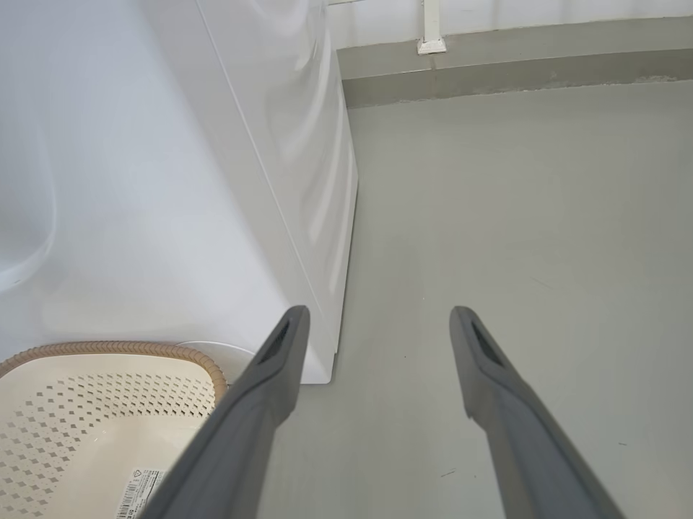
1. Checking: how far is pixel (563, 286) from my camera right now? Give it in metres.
0.483
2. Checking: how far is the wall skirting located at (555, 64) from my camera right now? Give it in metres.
0.850
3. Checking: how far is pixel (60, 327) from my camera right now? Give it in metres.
0.361
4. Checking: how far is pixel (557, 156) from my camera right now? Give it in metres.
0.694
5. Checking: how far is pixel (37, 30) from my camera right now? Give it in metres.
0.162
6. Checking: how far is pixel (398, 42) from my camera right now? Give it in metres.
1.085
